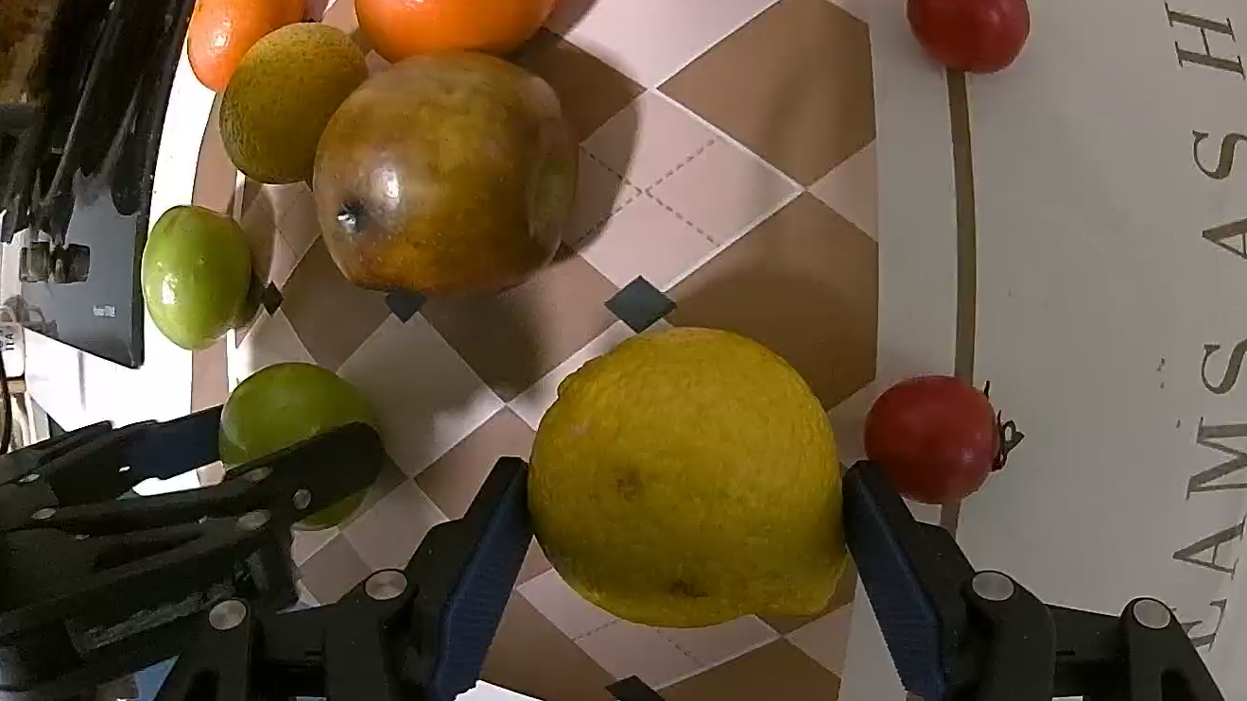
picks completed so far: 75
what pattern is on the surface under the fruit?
It has a brown and pale pink diamond pattern with small dark diamonds at some of the corners.
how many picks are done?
75 picks
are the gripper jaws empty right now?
No, they're holding something.
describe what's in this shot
A black gripper holds a yellow lemon over a patterned surface with red tomatoes, orange and green produce and a large brownish fruit around it, and another gripper is at the left.
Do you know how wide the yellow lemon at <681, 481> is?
5.8 cm
